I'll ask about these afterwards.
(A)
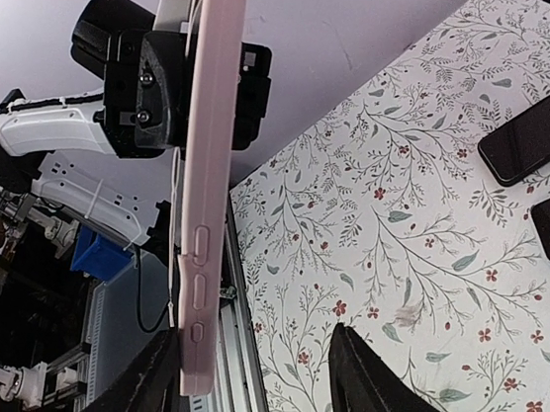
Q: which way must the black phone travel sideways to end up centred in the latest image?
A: left
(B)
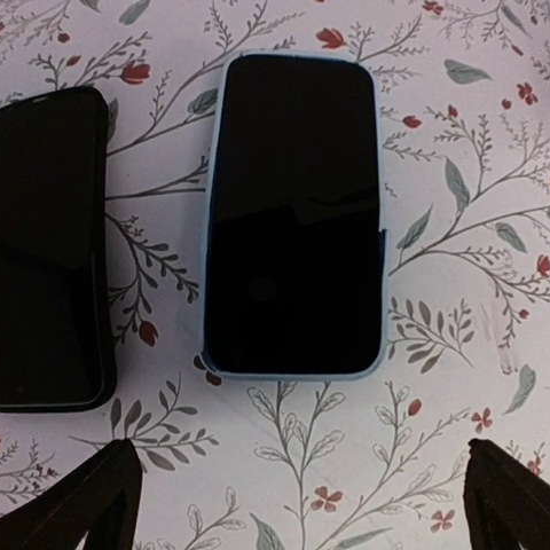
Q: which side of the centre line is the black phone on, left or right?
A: left
